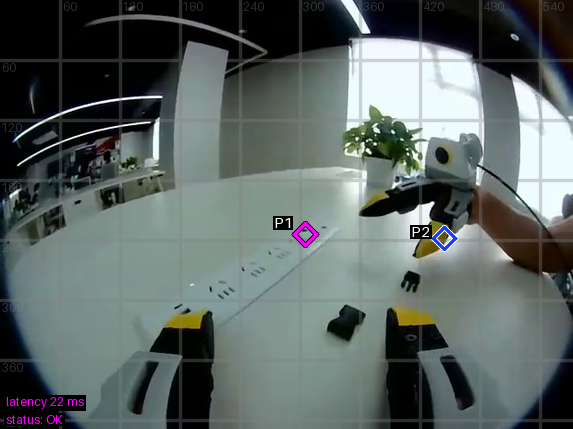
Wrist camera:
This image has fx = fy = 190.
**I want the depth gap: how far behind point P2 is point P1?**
13.5cm

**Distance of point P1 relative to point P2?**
19.4cm

